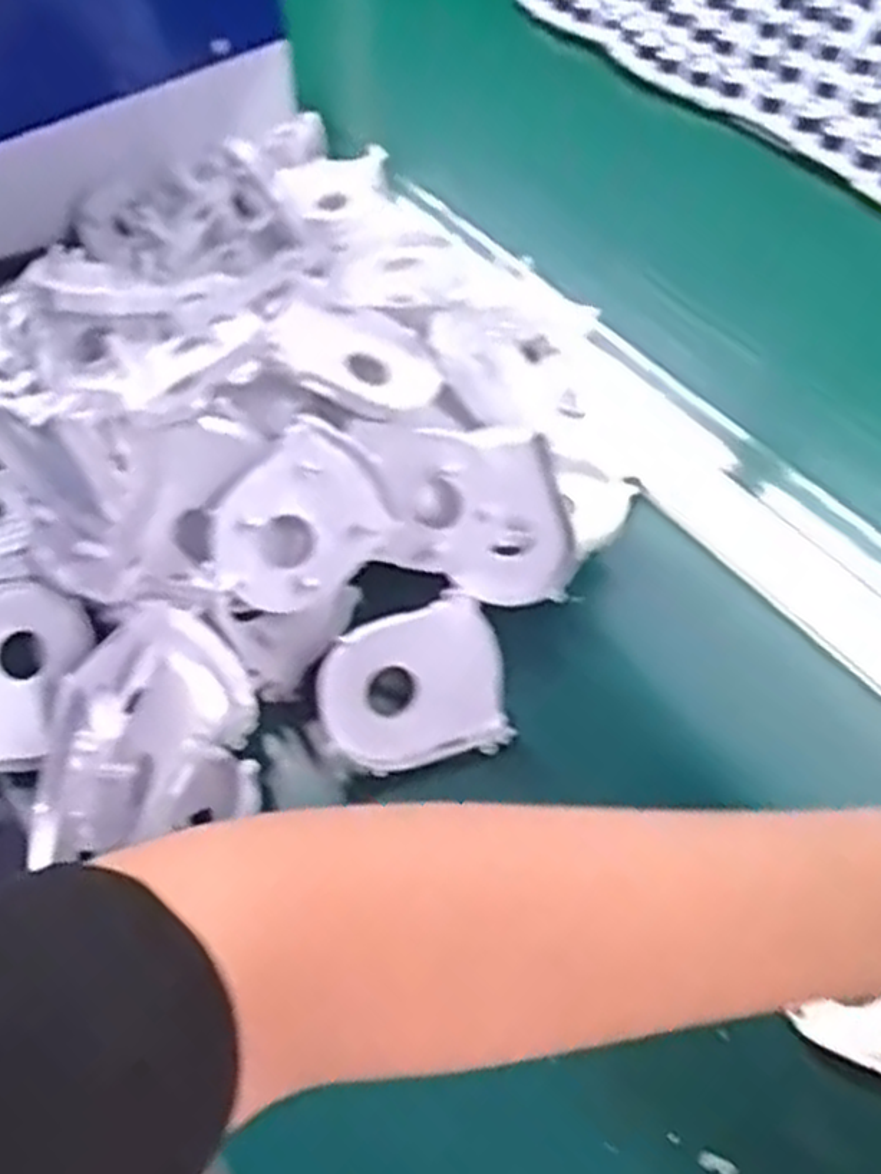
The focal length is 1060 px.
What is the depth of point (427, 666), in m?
0.458
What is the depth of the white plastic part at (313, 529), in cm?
47.1
